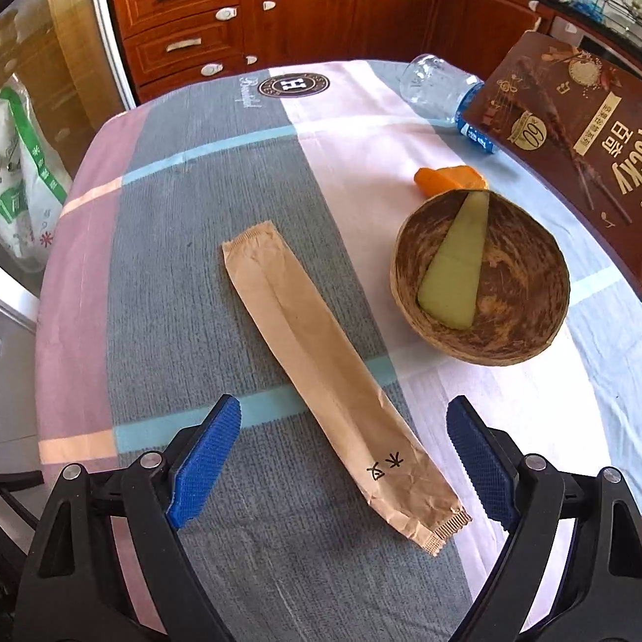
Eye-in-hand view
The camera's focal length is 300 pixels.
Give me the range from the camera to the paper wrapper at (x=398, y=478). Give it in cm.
Looks like 12 centimeters.
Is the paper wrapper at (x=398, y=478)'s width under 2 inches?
Yes
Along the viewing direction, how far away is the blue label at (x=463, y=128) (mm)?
Estimated at 226 millimeters.
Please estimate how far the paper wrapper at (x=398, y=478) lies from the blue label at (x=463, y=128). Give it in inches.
It comes to 11 inches.
